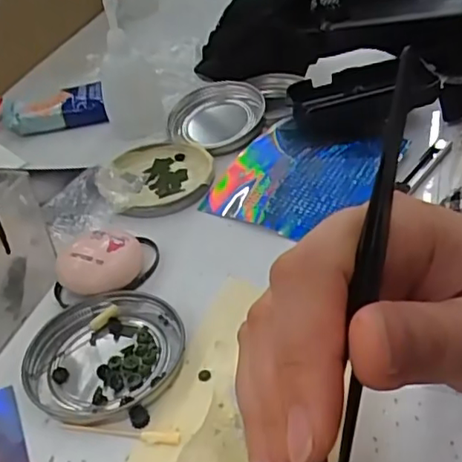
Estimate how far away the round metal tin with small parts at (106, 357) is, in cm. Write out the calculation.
Endpoints: (22, 358), (183, 358)
True size ≈ 8.3 cm
Apparent size = 183 - 22 = 161 px
Focal length ≈ 600 px
Depth = focal length · true size / apparent size = 600 · 8.3 / 161 = 30.9 cm
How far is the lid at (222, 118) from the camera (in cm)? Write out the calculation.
Endpoints: (167, 119), (263, 119)
True size ≈ 7.7 cm
Apparent size = 263 - 167 = 96 px
Depth = focal length · true size / apparent size = 600 · 7.7 / 96 = 48.1 cm
